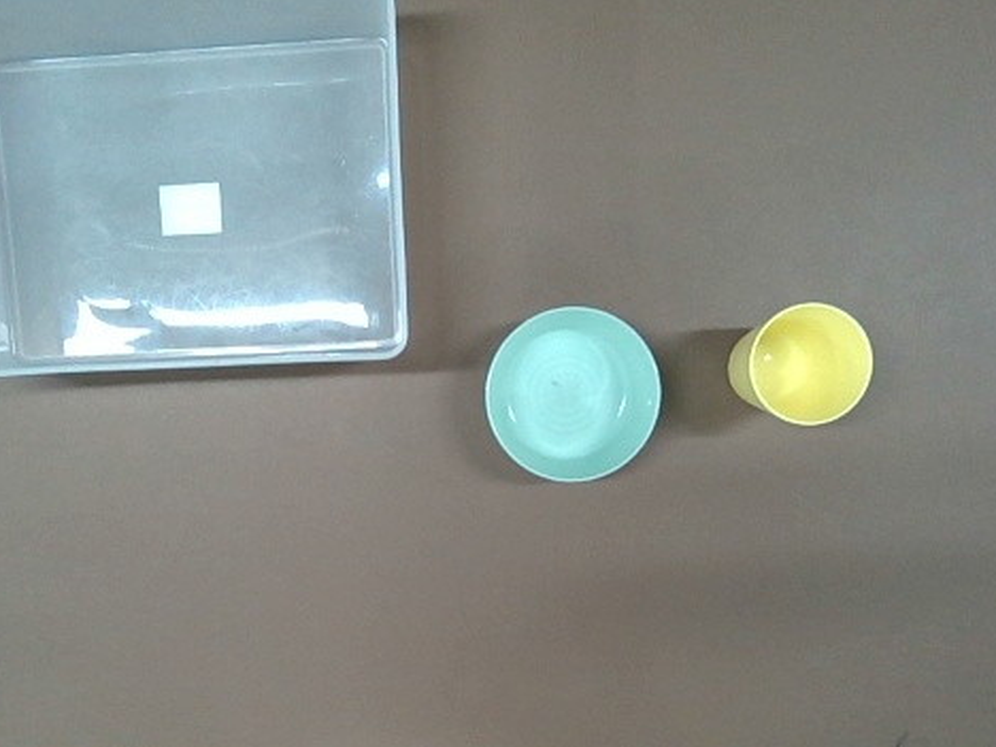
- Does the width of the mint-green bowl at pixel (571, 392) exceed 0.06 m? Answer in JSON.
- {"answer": true}
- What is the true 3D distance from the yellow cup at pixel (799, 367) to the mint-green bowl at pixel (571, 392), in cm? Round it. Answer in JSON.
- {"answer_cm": 16}
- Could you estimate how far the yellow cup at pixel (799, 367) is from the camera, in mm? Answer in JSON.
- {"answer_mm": 589}
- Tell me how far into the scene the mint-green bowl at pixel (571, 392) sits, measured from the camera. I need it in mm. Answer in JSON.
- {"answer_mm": 608}
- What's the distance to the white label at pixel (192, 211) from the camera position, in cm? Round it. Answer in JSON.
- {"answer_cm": 60}
